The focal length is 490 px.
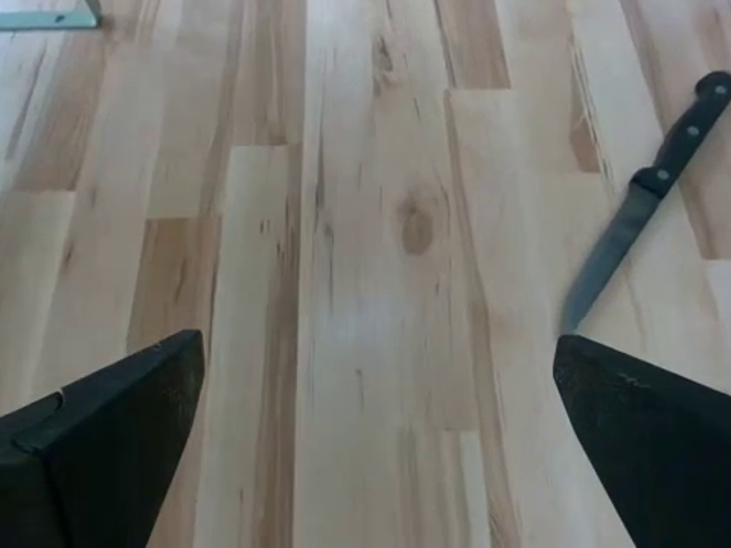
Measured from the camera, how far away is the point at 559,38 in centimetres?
34.5

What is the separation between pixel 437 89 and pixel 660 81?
14.7 centimetres

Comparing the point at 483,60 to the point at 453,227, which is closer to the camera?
the point at 453,227

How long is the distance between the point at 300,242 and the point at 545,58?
0.212m

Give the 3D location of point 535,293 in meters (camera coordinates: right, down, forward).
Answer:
(0.090, 0.010, 0.268)

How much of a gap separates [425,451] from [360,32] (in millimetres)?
273

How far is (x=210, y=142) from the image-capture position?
0.298 m

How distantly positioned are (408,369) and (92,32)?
0.313 metres

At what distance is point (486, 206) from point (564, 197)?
0.047 m

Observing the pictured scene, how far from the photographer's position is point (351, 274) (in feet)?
0.877

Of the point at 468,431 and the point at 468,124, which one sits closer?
the point at 468,431

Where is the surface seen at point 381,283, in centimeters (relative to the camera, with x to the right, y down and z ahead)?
(0.8, 0.5, 26.6)

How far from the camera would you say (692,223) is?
0.951 feet

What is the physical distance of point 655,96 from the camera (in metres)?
0.327

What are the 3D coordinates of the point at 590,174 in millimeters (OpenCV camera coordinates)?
(133, -59, 301)

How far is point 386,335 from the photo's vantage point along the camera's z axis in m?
0.255

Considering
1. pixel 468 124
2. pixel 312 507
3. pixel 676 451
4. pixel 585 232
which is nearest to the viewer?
pixel 676 451

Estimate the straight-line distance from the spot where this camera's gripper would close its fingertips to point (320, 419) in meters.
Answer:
0.139

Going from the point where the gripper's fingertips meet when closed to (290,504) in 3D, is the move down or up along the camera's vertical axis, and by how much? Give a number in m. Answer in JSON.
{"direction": "down", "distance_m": 0.085}

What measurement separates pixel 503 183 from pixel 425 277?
7.8cm

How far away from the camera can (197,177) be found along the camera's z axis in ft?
0.943

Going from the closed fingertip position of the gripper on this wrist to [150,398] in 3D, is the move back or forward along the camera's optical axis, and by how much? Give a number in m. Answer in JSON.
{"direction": "back", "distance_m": 0.030}

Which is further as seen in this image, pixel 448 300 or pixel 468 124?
pixel 468 124

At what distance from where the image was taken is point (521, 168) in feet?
0.984

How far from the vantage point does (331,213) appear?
11.09 inches

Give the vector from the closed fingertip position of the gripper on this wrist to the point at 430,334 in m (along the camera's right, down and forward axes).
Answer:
(0.029, 0.011, 0.146)

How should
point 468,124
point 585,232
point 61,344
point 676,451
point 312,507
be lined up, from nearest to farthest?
point 676,451
point 312,507
point 61,344
point 585,232
point 468,124
